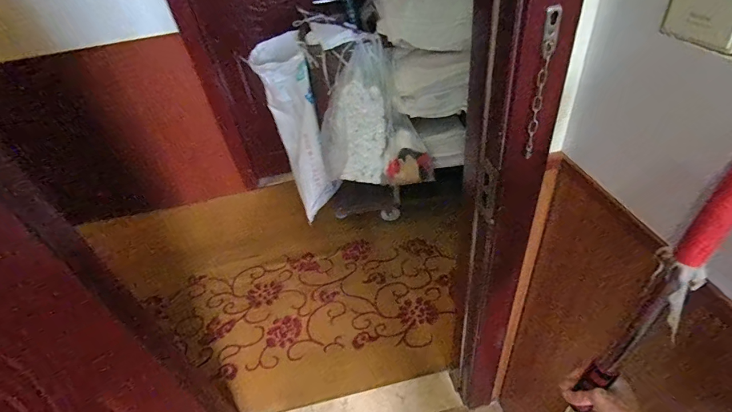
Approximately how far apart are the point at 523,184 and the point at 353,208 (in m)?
1.35

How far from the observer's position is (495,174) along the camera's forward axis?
0.69 meters

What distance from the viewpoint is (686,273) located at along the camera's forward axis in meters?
0.41

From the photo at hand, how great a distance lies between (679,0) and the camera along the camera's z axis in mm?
393

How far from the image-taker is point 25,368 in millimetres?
526

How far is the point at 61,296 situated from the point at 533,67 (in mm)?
876

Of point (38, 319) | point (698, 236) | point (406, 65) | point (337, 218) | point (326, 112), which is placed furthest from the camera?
point (337, 218)

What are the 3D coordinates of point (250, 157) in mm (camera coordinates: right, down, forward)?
(-682, -285, 2213)

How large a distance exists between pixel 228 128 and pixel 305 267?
0.93 metres

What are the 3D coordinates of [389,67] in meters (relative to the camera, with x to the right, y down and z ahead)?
(0.087, -0.522, 1.407)

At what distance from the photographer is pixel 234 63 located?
195.0 centimetres

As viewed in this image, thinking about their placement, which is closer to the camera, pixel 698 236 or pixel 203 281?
pixel 698 236

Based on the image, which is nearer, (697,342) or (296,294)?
(697,342)

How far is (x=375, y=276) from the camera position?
1.77m

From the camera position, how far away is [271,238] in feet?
6.48

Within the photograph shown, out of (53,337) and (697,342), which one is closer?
(697,342)

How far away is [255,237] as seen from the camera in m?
1.98

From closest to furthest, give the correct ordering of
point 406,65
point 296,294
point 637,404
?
point 637,404, point 406,65, point 296,294

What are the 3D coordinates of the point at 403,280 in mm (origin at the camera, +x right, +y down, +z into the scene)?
(176, 346, 1740)

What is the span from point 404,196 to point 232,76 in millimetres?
1108

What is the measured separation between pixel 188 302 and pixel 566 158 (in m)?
1.77

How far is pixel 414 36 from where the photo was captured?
123.3 cm

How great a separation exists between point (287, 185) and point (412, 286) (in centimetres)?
88.7
